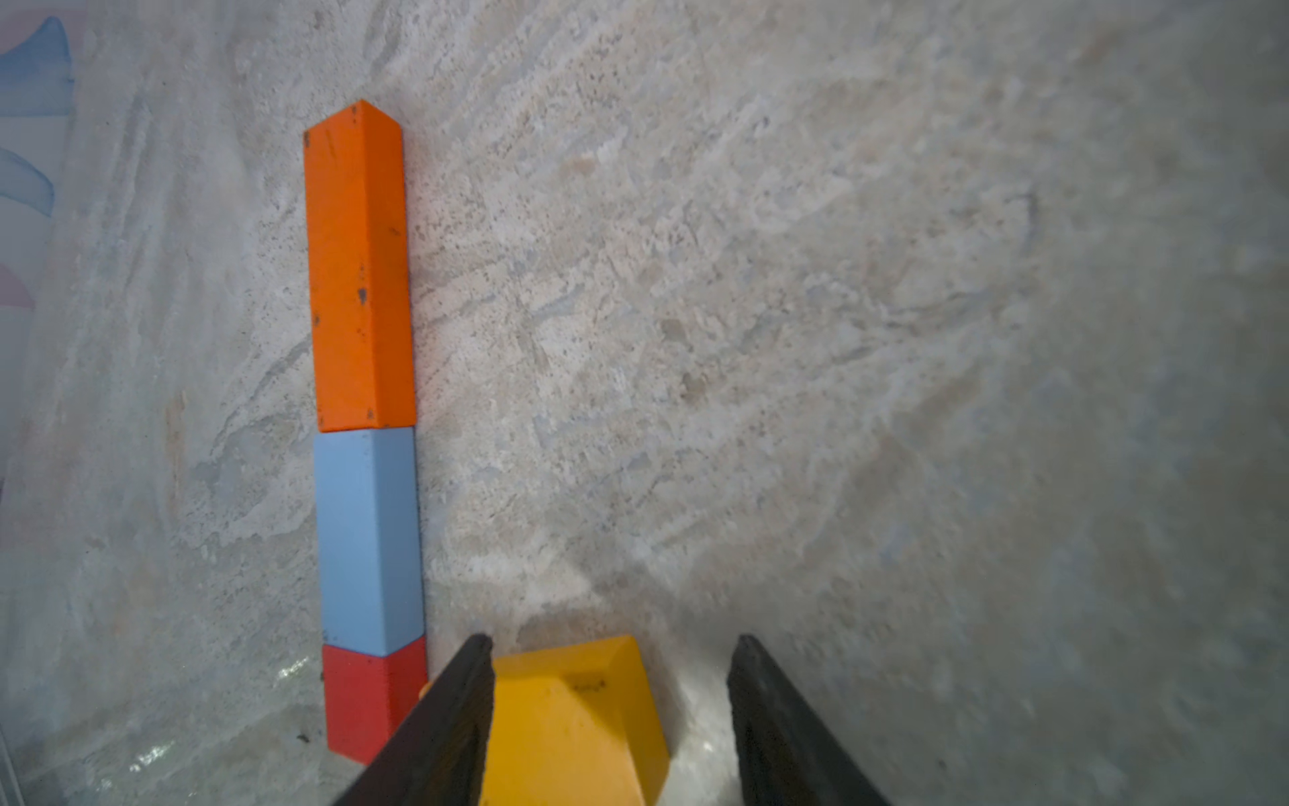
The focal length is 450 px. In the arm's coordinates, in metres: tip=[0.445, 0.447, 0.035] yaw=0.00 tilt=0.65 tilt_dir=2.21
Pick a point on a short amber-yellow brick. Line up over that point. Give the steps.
Short amber-yellow brick: at (570, 727)
Spot straight below the gripper: (631, 645)
Offset right in the image ≈ -0.011 m
Offset up in the image ≈ -0.016 m
Image right, in the arm's axes = (cos(yaw), sin(yaw)) = (cos(0.00), sin(0.00)) = (1.000, 0.000)
Image up, in the arm's axes = (-sin(yaw), cos(yaw)) = (0.000, 1.000)
Move = offset right × image right + offset up × image up = -0.011 × (1.000, 0.000) + (-0.016) × (0.000, 1.000) = (-0.011, -0.016) m
Goal = tip + move = (0.445, 0.447) + (-0.011, -0.016) = (0.434, 0.431) m
Length of the move = √((-0.011)² + (-0.016)²) = 0.019 m
Lined up already (within 0.02 m)? 0.019 < 0.02, so yes
